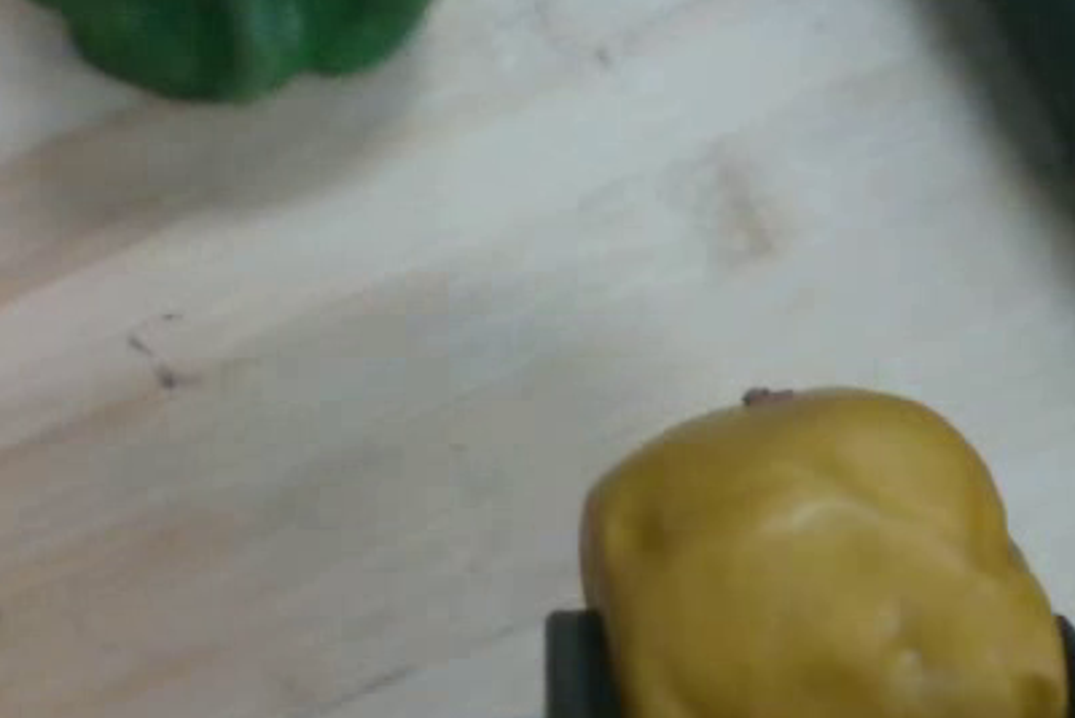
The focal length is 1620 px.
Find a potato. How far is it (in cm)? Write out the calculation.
Position in the image: (834, 660)
Endpoints: (620, 683), (1065, 659)
Apparent span = √((1065 − 620)² + (683 − 659)²) = 446 px
True span ≈ 4.3 cm
Distance from the camera = focal length × true span ÷ apparent span = 1620 × 4.3 ÷ 446 = 15.6 cm
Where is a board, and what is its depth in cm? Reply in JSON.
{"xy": [482, 345], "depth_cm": 27.7}
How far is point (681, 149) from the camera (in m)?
0.281
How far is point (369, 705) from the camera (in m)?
0.271
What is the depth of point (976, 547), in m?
0.162
